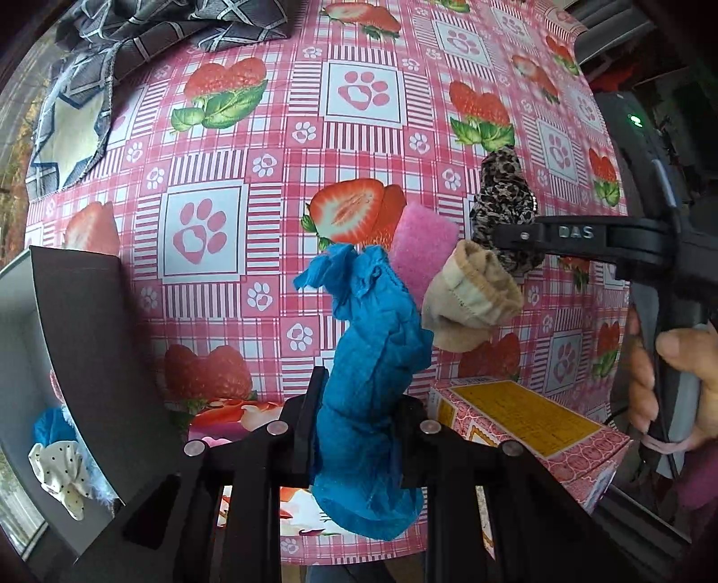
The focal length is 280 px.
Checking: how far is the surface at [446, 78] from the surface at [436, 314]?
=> approximately 23.3 cm
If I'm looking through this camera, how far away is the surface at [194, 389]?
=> approximately 18.2 cm
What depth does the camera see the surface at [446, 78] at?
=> approximately 19.0 cm
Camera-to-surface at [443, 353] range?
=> approximately 21.3 cm
